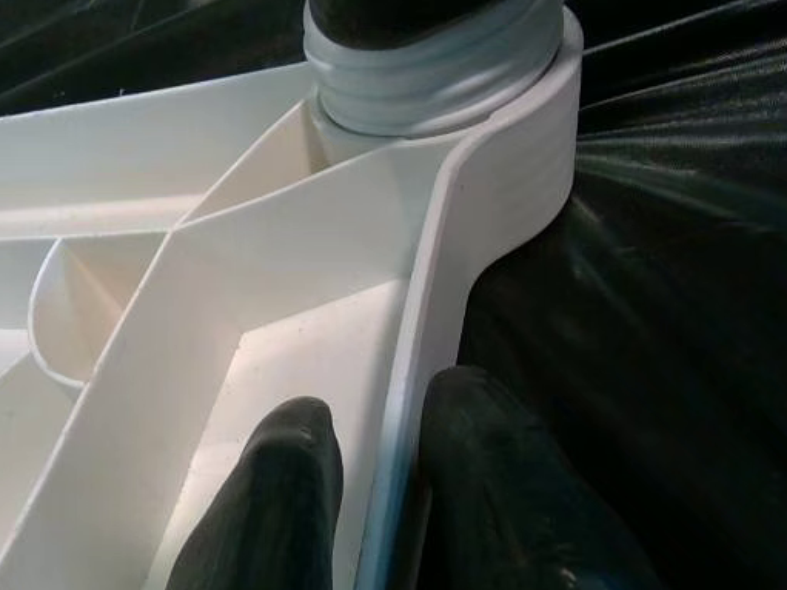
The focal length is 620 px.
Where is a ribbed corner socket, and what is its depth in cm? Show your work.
Pixel: (435, 67)
Opposite edges: (307, 56), (555, 56)
Span in pixels = 555 - 307 = 248 px
Real span: about 5.1 cm
Depth = focal length * real span / span in pixels = 620 * 5.1 / 248 = 12.8 cm
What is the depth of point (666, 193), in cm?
14.6
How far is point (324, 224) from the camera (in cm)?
14.3
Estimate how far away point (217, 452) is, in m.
0.142
